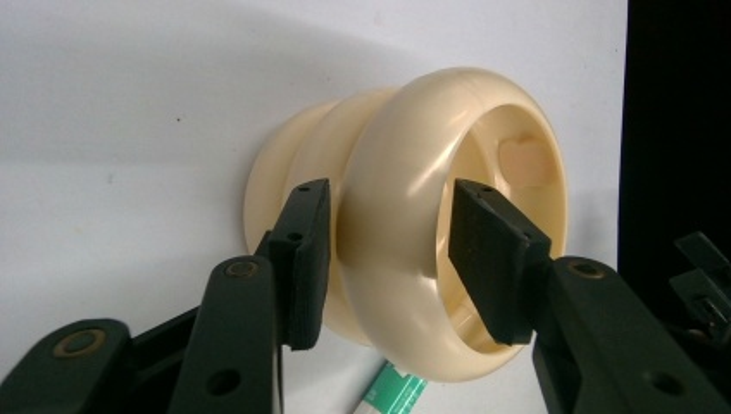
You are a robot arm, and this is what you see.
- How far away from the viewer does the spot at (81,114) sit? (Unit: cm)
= 12.4
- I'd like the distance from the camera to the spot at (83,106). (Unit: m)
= 0.124
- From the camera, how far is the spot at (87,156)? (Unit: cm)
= 12.6
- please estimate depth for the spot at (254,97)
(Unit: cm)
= 16.1
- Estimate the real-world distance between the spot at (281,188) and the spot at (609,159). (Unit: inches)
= 17.7
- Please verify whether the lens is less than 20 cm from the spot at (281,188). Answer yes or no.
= Yes.
